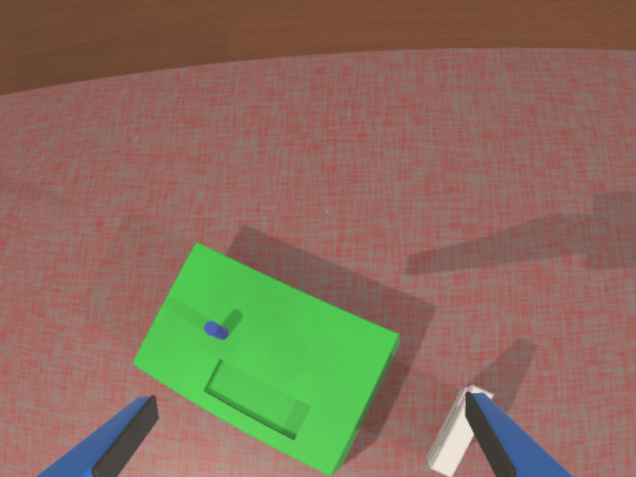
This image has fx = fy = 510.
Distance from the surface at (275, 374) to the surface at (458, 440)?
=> roughly 3.5 in
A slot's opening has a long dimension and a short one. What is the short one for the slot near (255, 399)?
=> roughly 0.7 in
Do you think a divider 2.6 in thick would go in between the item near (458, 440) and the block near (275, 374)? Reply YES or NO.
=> NO
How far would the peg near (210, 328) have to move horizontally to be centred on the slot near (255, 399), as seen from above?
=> roughly 1.4 in
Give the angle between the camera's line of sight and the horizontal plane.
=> roughly 68 degrees
